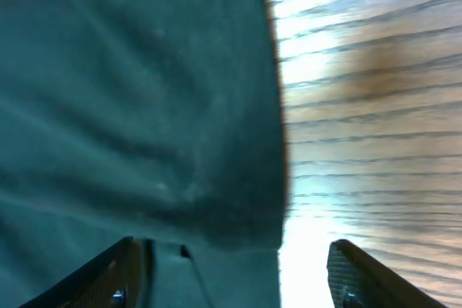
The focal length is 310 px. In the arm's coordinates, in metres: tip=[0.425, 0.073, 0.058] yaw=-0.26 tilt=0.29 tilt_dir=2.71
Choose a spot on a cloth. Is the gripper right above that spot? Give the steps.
Cloth: pixel (109, 140)
Where the gripper would land: (271, 165)
Gap right in the image ≈ -0.096 m
Gap up in the image ≈ 0.002 m
Image right, in the arm's axes = (cos(yaw), sin(yaw)) = (cos(-0.26), sin(-0.26)) = (0.966, -0.257)
Image up, in the arm's axes = (-sin(yaw), cos(yaw)) = (0.257, 0.966)
Move = gap right · image right + gap up · image up = -0.096 · (0.966, -0.257) + 0.002 · (0.257, 0.966) = (-0.092, 0.027) m
Target = tip + move = (0.425, 0.073) + (-0.092, 0.027) = (0.333, 0.100) m
Length of the move = √((-0.092)² + 0.027²) = 0.096 m
Lined up (within 0.02 m)? 0.096 ≥ 0.02, so no
